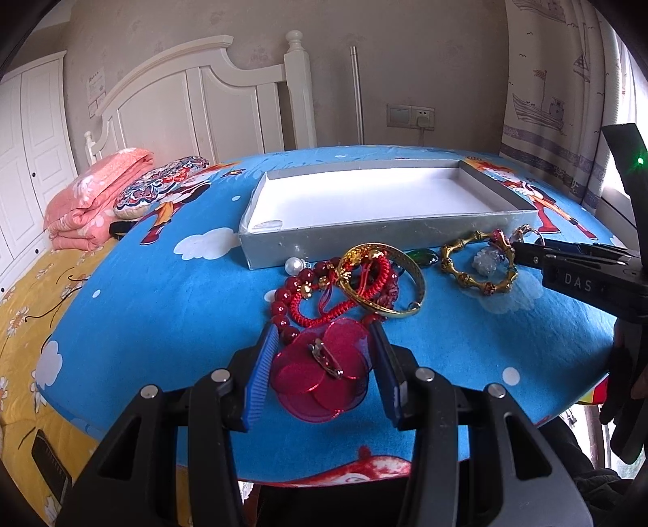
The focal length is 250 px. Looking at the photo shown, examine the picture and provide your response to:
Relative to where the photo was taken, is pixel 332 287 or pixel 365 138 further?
pixel 365 138

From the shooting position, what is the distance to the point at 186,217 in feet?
0.999

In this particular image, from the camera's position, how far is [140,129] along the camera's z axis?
864mm

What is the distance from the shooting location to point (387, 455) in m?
0.084

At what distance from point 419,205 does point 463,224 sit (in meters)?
0.082

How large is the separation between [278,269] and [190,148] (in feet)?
3.425

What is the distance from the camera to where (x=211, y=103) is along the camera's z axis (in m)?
0.773

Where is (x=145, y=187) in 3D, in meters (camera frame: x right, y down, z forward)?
(-0.536, -0.239, 0.587)

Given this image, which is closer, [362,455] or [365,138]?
[362,455]

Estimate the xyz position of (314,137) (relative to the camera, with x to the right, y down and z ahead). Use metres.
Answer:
(-0.032, -0.468, 0.819)

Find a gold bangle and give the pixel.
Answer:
(389, 280)

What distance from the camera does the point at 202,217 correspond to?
29.4cm

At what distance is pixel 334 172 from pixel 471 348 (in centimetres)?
26.8

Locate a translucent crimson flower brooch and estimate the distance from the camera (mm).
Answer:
[322,375], 92 mm

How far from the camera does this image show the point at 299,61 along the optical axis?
62.6 centimetres

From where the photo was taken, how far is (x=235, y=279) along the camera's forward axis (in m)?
0.189

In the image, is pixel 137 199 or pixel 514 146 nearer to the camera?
pixel 514 146

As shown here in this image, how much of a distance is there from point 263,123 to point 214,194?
61.8cm

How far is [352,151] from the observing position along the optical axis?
1.632 feet
